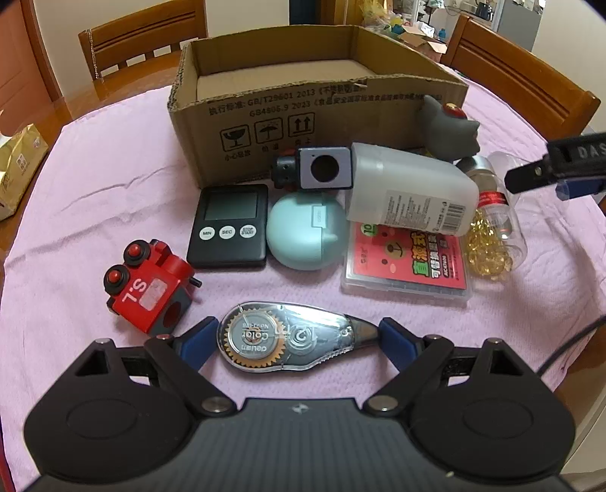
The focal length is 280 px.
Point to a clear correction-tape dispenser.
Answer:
(291, 336)

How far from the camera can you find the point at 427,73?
0.232m

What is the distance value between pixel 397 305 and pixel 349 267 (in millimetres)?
38

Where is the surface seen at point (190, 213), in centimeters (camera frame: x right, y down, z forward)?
(-8.2, -3.1, 20.0)

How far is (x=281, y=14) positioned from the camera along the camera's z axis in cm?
148.0

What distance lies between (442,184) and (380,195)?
41 millimetres

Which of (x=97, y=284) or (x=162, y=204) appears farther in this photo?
(x=162, y=204)

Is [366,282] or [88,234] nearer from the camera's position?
[366,282]

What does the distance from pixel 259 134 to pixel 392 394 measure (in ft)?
0.590

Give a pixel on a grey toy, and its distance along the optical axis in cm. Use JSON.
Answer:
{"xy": [450, 128], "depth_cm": 17.9}

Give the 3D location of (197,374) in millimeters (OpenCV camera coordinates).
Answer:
(-29, 34, 72)

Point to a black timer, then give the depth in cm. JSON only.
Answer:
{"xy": [229, 225], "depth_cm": 18.4}

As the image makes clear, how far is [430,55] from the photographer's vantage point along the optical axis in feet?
7.351

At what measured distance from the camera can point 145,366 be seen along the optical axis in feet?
0.277

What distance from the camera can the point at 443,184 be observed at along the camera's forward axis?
0.498 feet

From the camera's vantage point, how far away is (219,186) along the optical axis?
20.5cm

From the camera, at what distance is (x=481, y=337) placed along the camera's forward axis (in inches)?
5.91

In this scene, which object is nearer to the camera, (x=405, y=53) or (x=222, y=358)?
(x=222, y=358)

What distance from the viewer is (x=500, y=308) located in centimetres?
16.0

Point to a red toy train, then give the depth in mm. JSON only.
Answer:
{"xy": [150, 283], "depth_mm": 139}

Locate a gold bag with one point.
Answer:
(18, 167)

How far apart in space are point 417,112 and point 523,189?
111mm

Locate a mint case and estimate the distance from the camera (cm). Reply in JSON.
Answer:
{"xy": [307, 234], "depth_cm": 16.5}
